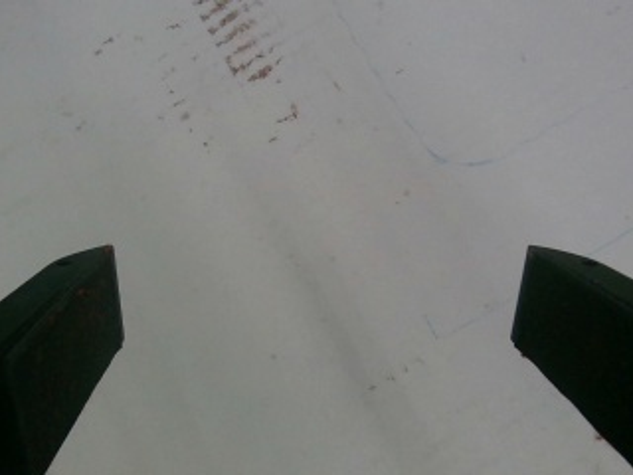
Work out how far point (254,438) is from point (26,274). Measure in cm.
Roughly 16.7 cm in a straight line.
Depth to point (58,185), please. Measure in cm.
Depth: 25.3 cm.
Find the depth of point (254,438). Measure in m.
That's 0.234 m.
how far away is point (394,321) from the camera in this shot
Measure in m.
About 0.246 m.
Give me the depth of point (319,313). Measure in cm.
The camera is 24.6 cm from point (319,313).
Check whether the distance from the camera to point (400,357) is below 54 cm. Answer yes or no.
yes
